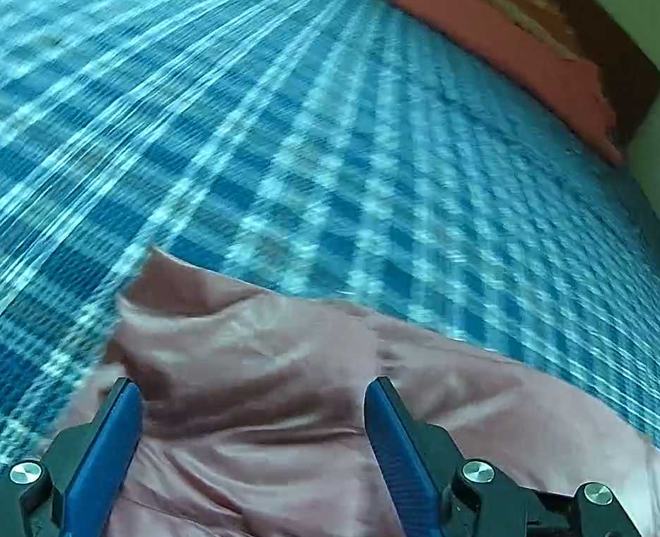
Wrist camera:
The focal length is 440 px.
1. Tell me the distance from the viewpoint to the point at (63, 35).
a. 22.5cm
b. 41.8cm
a
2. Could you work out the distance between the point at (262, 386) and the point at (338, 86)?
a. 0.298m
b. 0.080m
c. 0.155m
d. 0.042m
a
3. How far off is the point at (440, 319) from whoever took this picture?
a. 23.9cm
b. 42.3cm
a
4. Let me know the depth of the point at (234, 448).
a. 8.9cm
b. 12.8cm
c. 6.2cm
b
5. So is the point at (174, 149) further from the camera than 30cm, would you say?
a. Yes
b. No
b
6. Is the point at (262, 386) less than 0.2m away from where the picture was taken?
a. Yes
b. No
a
